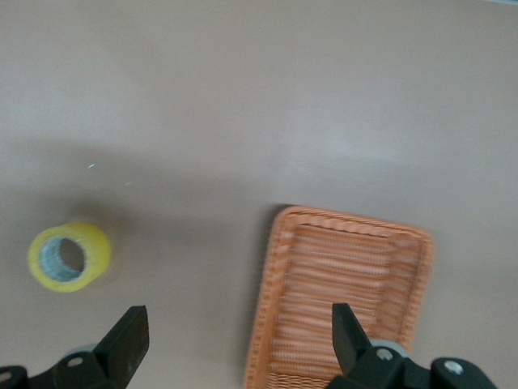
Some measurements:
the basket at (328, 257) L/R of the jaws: Right
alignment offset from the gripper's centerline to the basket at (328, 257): Right 0.128 meters / down 0.086 meters
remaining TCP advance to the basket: 0.357 meters
